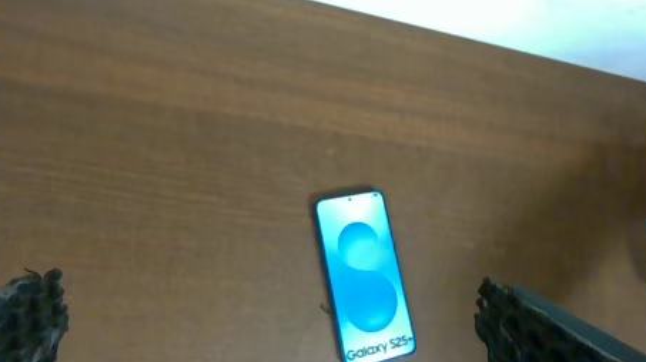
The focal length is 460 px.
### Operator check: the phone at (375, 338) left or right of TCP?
right

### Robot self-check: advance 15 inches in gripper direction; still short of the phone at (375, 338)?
nope

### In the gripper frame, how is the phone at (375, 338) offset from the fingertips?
3.5 inches to the right, 11.2 inches down, 9.3 inches forward

